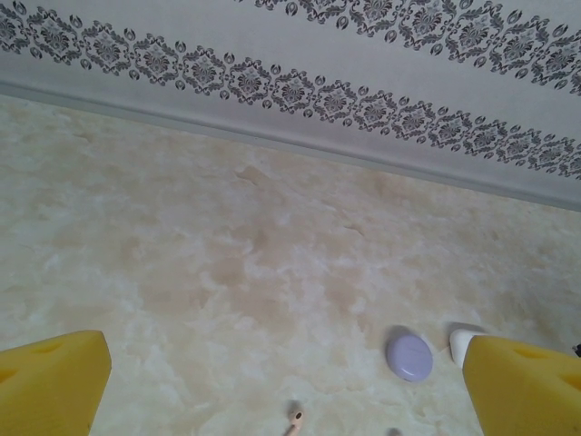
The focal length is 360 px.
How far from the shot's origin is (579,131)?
0.514m

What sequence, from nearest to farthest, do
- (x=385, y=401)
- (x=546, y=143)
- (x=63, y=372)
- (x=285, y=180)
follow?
(x=63, y=372) → (x=385, y=401) → (x=285, y=180) → (x=546, y=143)

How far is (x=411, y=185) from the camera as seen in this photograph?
1.781 feet

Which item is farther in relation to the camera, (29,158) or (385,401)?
(29,158)

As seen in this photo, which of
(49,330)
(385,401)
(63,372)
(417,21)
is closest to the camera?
(63,372)

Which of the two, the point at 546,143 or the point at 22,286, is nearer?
the point at 22,286

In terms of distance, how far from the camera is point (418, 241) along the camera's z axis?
1.603 ft

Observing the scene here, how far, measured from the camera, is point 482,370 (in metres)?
0.081

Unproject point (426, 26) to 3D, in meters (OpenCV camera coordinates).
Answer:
(0.161, -0.221, 0.402)

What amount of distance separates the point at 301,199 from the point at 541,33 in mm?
336

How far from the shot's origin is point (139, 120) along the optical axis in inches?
19.37

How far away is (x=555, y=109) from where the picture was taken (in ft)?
1.591

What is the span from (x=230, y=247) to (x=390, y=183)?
0.266 metres

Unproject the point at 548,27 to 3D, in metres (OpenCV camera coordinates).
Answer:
(0.297, -0.217, 0.397)

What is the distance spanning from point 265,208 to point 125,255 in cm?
17.3

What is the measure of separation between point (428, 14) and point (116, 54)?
376mm

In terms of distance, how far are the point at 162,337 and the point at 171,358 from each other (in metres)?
0.022

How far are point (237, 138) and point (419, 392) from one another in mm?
393

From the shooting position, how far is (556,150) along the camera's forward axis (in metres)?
0.546

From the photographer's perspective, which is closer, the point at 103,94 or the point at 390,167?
the point at 103,94

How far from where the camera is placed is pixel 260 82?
0.472 m

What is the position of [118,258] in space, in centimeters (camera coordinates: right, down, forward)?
(-17.7, 4.0, 37.8)

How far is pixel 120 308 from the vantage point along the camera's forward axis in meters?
0.352
